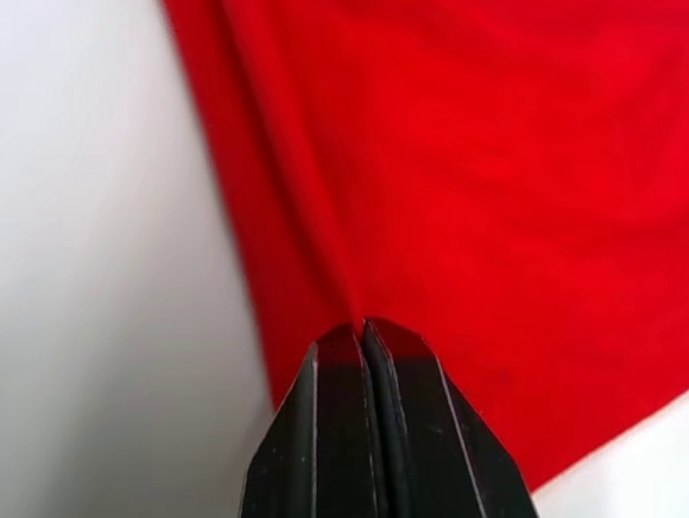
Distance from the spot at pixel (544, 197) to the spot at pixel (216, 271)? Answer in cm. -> 7.9 cm
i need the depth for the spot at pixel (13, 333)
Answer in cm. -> 11.6 cm
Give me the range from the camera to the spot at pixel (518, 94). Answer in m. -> 0.144 m
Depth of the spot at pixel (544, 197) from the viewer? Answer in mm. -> 132 mm
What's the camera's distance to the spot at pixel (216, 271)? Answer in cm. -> 12.3 cm
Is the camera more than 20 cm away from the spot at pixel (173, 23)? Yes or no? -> no
